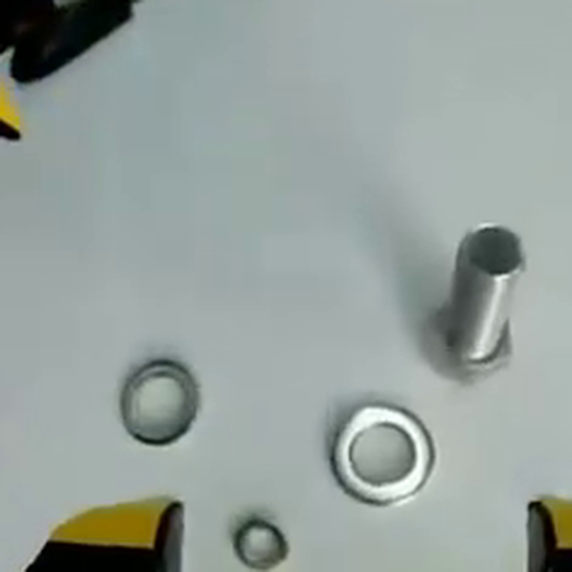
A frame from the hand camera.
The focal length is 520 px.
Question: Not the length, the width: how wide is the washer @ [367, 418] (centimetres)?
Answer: around 3.5 cm

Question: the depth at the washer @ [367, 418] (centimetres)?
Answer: around 17.8 cm

